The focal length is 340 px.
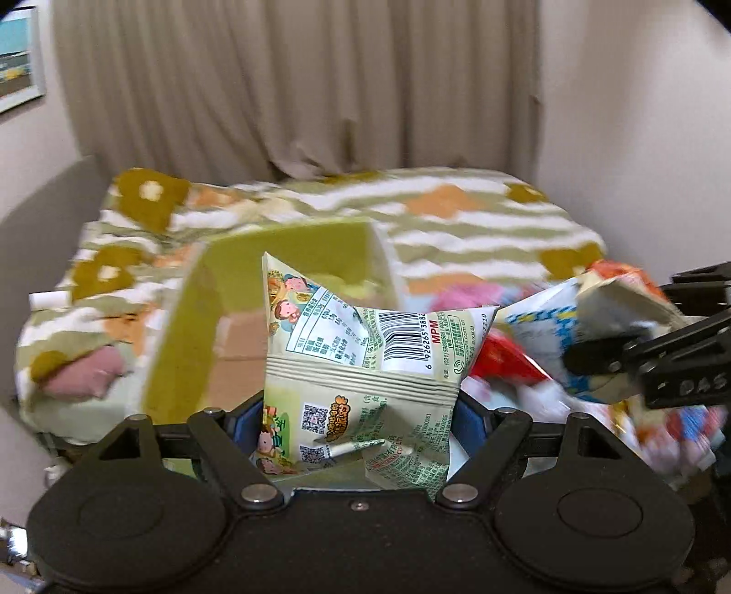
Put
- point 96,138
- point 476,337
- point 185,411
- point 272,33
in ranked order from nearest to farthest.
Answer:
point 476,337 → point 185,411 → point 272,33 → point 96,138

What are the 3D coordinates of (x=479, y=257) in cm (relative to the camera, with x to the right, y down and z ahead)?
(32.4, -16.5, 88.6)

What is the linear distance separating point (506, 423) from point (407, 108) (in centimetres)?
153.4

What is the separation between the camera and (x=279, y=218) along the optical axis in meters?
1.077

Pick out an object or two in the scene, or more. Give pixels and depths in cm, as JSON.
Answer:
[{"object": "open yellow-green cardboard box", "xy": [192, 329], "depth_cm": 36.6}, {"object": "pale green snack bag", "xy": [366, 366], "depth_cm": 11.7}]

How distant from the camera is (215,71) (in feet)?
3.366

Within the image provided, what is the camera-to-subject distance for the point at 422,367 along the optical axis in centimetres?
11.6

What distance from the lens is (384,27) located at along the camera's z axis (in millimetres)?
989

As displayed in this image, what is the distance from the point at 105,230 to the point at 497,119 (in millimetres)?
1702

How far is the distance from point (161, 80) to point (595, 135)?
175.0 centimetres

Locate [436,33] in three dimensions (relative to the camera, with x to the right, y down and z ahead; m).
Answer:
(0.309, -1.171, 1.019)

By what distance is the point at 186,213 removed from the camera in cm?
105.3

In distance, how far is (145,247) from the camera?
97.6 cm

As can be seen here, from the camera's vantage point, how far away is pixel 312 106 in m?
1.169

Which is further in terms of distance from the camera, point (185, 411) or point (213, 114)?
point (213, 114)

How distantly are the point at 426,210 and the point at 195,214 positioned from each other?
788mm

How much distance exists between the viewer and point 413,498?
0.199 feet

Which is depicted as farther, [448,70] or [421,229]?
[448,70]
